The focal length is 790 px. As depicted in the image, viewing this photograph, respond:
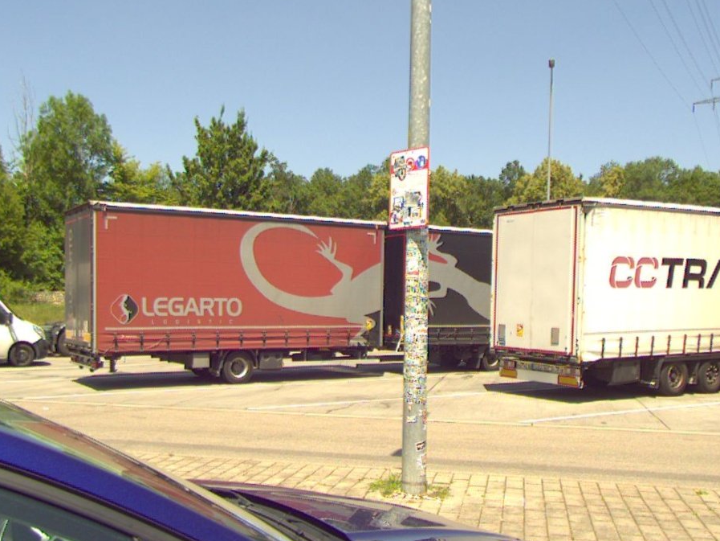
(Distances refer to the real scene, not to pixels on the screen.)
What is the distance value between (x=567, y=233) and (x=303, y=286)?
6.87m

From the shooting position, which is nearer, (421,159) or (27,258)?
(421,159)

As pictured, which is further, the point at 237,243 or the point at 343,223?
the point at 343,223

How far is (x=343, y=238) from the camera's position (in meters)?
20.7

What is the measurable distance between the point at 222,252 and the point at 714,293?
449 inches

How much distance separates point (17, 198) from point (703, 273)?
37.2 m

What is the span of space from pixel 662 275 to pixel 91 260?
12.6 meters

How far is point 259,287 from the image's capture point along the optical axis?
19.3 m

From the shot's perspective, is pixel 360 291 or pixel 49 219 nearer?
pixel 360 291

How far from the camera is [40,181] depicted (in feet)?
132

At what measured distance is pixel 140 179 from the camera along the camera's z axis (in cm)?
4319

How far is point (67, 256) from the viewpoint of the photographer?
18.4 m

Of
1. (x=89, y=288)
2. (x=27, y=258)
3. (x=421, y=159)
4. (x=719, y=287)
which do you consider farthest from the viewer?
(x=27, y=258)

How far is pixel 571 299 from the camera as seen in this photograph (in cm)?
1618

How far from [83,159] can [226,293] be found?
25256mm

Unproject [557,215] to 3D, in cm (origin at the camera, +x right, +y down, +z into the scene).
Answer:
(399, -103, 1654)

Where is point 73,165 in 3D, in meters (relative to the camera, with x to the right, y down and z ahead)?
(-14.67, -5.09, 40.09)

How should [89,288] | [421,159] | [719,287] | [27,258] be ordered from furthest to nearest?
[27,258], [719,287], [89,288], [421,159]

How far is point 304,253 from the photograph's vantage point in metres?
20.0

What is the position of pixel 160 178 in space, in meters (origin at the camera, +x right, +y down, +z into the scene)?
(-11.63, -5.06, 45.74)

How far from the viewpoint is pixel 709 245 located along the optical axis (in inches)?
732

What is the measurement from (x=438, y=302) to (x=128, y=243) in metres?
8.96

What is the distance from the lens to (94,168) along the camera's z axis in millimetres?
40790
